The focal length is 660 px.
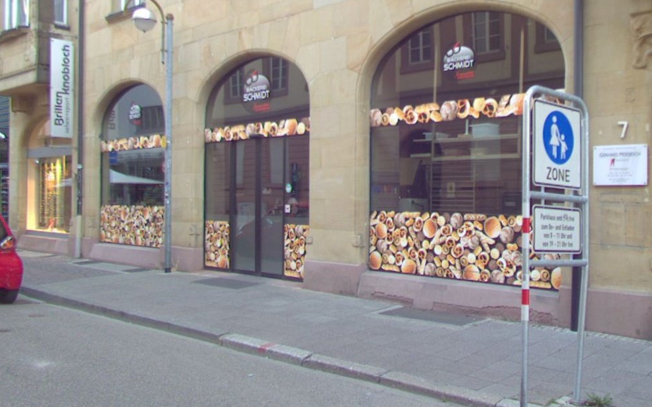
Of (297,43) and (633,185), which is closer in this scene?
(633,185)

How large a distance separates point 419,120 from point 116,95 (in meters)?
8.41

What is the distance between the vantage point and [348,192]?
9200 millimetres

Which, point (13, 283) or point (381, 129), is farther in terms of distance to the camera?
point (13, 283)

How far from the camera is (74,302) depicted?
9905 mm

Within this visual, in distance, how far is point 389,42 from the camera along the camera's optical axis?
28.7ft

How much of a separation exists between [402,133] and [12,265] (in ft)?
20.0

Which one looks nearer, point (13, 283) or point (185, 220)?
point (13, 283)

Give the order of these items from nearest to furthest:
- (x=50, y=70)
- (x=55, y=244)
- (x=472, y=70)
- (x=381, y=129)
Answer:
1. (x=472, y=70)
2. (x=381, y=129)
3. (x=50, y=70)
4. (x=55, y=244)

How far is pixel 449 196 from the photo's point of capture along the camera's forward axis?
2212 centimetres

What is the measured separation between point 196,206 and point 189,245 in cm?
70

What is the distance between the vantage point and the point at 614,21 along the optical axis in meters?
6.42

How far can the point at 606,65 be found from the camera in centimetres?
649

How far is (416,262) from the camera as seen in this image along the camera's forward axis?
340 inches

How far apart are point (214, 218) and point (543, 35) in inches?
259

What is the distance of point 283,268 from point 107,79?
6.64 m

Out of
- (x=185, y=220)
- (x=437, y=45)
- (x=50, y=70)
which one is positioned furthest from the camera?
(x=50, y=70)

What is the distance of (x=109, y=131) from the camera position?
50.0ft

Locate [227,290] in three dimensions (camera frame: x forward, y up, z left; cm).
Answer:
(1012, -128, 147)

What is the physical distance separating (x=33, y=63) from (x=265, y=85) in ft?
24.0

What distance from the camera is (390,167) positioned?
9.51 m

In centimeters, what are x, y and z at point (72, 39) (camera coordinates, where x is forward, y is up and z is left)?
(1552, 367, 580)

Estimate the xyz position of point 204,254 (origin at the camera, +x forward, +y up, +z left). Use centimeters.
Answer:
(1208, -90, 215)
